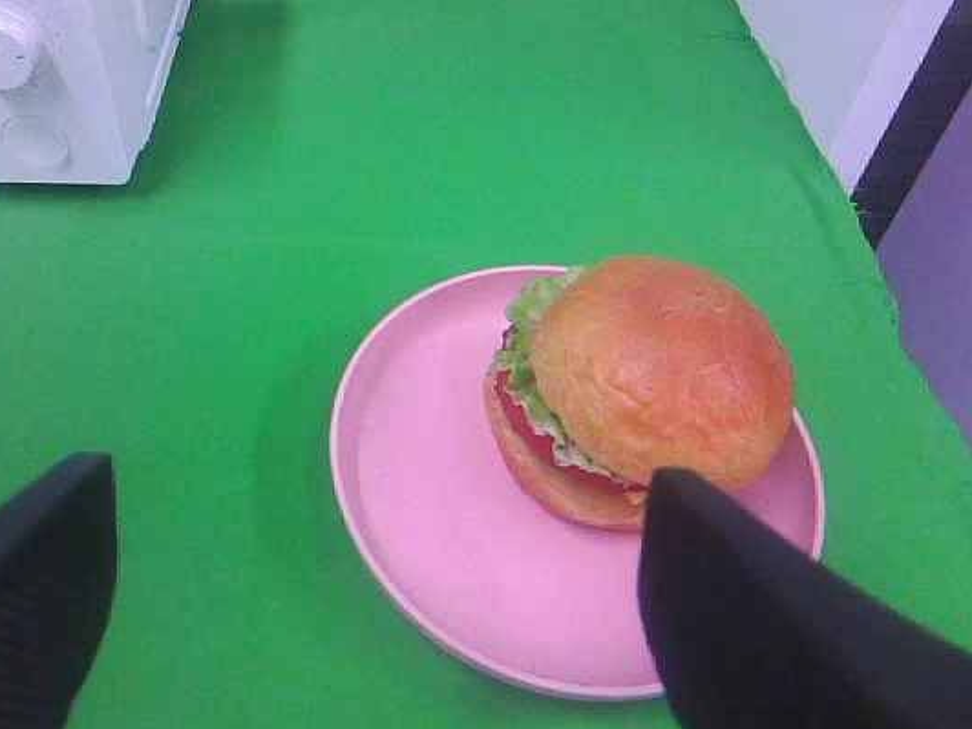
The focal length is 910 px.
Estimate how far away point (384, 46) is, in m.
0.650
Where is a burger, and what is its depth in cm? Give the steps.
Pixel: (634, 366)
Endpoints: (496, 441), (774, 330)
Apparent size = sqrt((774 - 496)^2 + (441 - 330)^2) = 299 px
True size: about 11.7 cm
Distance = focal length * true size / apparent size = 910 * 11.7 / 299 = 35.6 cm
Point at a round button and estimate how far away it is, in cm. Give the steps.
Pixel: (37, 145)
Endpoints: (13, 119), (60, 166)
Apparent size = sqrt((60 - 13)^2 + (166 - 119)^2) = 66 px
True size: about 3.5 cm
Distance = focal length * true size / apparent size = 910 * 3.5 / 66 = 48.3 cm
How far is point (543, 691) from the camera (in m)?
0.326
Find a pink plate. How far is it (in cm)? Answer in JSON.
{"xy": [525, 592], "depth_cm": 36.0}
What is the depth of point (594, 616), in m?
0.353
